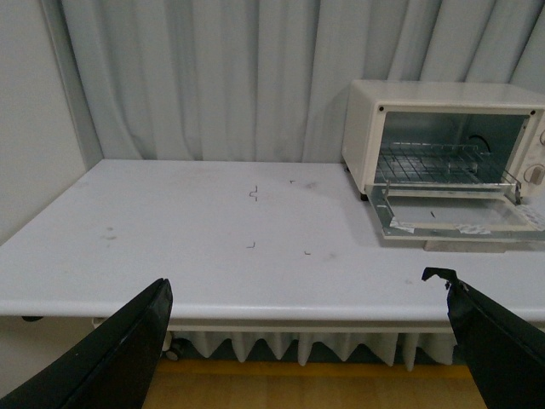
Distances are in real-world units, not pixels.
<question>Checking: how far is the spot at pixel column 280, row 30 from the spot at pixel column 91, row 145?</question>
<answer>502 mm</answer>
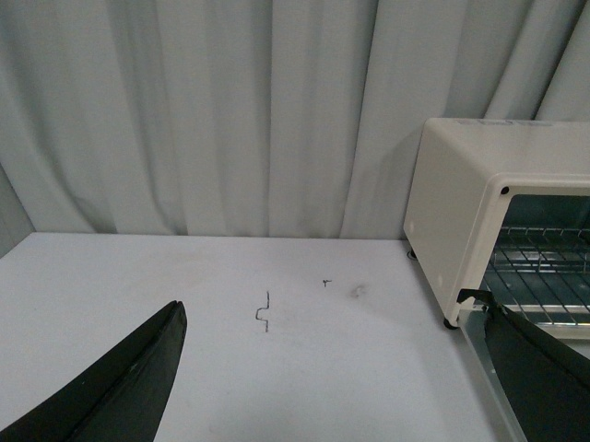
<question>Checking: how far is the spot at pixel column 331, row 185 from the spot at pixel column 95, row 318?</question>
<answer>354 mm</answer>
